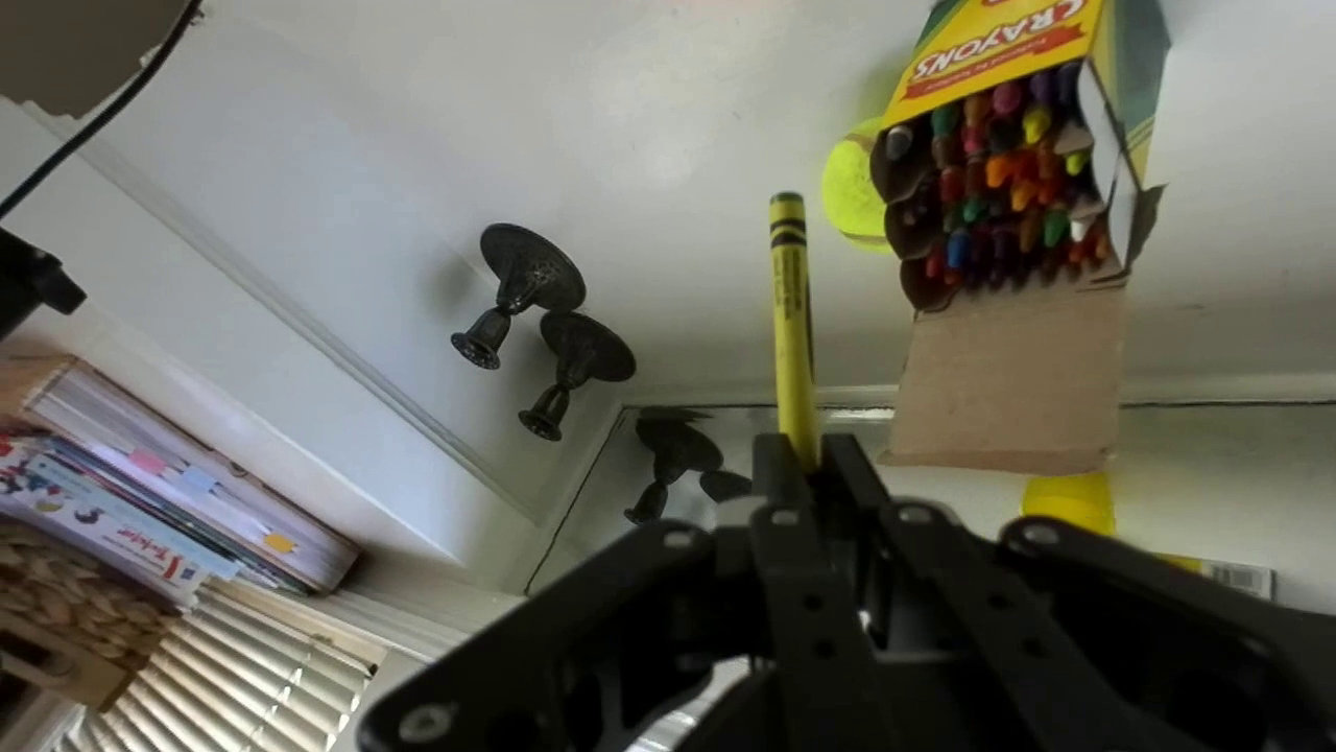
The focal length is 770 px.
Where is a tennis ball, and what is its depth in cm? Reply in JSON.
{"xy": [855, 188], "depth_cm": 34.1}
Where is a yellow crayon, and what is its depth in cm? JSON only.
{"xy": [793, 325], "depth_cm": 17.3}
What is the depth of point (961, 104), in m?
0.25
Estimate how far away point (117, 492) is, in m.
0.63
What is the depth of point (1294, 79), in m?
0.28
